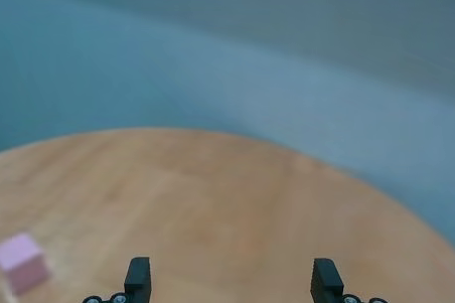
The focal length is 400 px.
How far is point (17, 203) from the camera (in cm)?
40.4
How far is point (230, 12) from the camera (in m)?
0.479
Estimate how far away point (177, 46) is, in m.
0.551
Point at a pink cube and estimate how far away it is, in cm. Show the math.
Pixel: (18, 257)
Endpoints: (8, 239), (35, 284)
Size in the image = √((35 - 8)² + (284 - 239)²) = 52 px
Physical size ≈ 4.3 cm
Depth = focal length × physical size / size in the image = 400 × 4.3 / 52 = 33.1 cm
